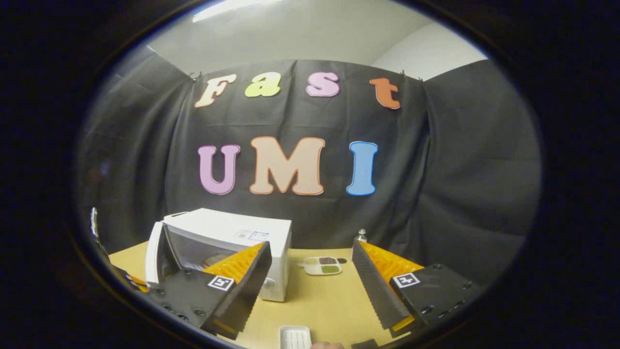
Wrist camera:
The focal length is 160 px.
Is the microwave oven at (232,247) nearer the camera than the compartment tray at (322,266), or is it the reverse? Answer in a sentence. It's the microwave oven.
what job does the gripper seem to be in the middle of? handling things on a table
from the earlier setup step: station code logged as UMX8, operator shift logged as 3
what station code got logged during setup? the station code logged was UMX8.
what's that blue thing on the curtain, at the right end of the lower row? it's a big blue letter i.
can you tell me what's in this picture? a fisheye view of a two-jawed gripper over a light wooden table with a white boxy appliance and small trays, in front of a black curtain with colorful letters spelling fast umi.
